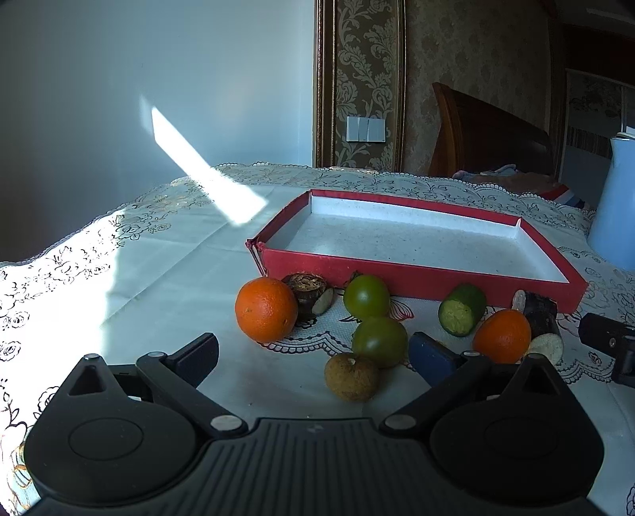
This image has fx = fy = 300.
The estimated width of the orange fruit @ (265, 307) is 0.040 m.
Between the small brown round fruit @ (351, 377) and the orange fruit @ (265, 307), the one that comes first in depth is the small brown round fruit.
